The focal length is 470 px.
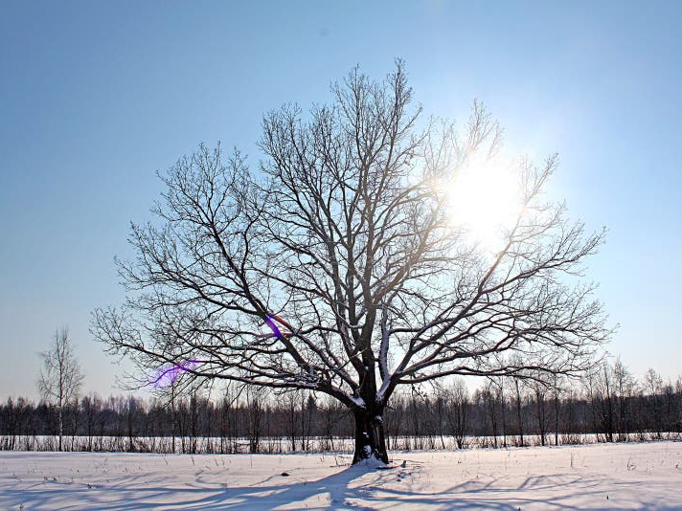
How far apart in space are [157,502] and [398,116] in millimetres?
14160

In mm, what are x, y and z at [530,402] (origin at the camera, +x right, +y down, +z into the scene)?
(19030, 14793, 47262)

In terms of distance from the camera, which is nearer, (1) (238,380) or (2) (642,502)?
(2) (642,502)

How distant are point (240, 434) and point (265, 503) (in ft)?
182

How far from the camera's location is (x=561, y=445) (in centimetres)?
3213

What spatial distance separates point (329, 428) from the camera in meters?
30.7

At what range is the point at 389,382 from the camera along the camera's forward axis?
1583 centimetres

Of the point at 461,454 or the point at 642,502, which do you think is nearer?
the point at 642,502

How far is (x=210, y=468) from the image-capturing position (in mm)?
16284

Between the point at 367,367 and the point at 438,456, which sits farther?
the point at 438,456

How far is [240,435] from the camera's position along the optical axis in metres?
59.4

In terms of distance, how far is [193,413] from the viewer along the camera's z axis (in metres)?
35.8

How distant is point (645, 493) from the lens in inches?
369

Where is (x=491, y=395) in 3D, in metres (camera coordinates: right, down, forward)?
(13.73, 12.77, 42.81)

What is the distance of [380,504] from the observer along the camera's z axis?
911 centimetres

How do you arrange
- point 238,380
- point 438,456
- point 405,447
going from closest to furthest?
point 238,380 < point 438,456 < point 405,447

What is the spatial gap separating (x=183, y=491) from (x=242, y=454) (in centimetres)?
1798

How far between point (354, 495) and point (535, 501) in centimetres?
370

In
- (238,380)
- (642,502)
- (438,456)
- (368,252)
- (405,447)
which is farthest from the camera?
(405,447)

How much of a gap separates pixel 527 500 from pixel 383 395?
7047 millimetres

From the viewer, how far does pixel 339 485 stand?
1175 cm

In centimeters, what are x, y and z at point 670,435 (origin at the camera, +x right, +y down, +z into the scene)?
(3022, 1654, 4285)

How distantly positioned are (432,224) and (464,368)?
5.05 m
